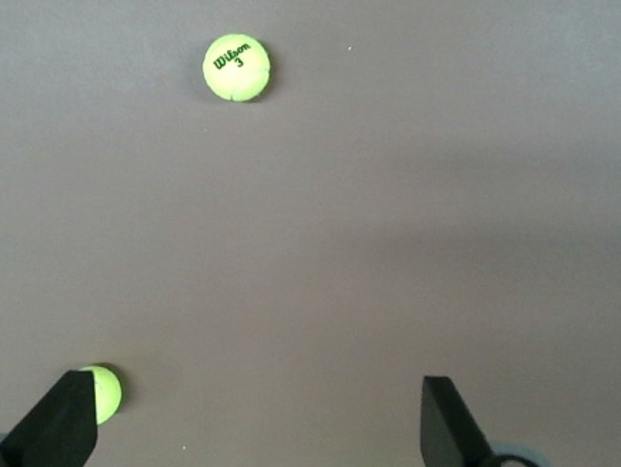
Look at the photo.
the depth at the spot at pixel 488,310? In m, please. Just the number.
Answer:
0.671
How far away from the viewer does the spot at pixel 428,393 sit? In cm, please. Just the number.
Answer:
15.7
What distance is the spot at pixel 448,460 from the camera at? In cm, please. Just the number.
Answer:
12.9
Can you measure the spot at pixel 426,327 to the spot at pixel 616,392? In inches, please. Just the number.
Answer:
9.9
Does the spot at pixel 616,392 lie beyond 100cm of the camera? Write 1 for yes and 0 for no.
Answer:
0
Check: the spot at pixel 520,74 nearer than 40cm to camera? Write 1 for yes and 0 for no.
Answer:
0
